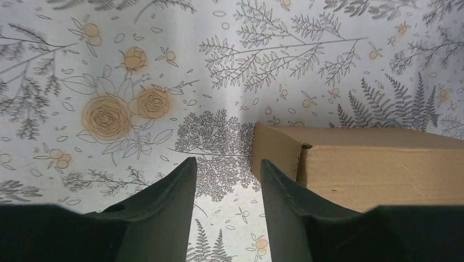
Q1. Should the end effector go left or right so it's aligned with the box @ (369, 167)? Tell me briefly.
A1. In this image, the box @ (369, 167) sits on the gripper's right.

